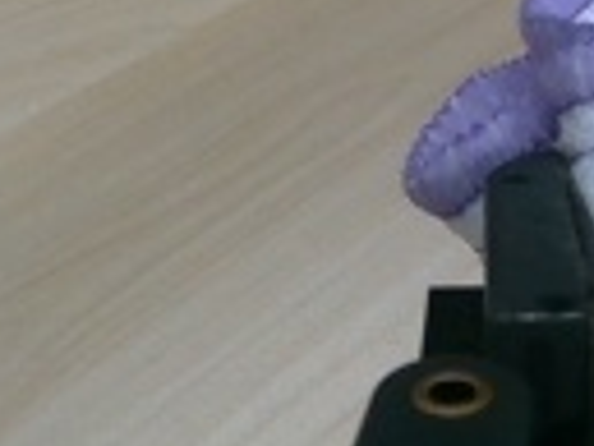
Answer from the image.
How far is the purple stitched hem @ (518, 103) from where the picture was taken? The purple stitched hem @ (518, 103) appears at a camera distance of 4.2 inches.
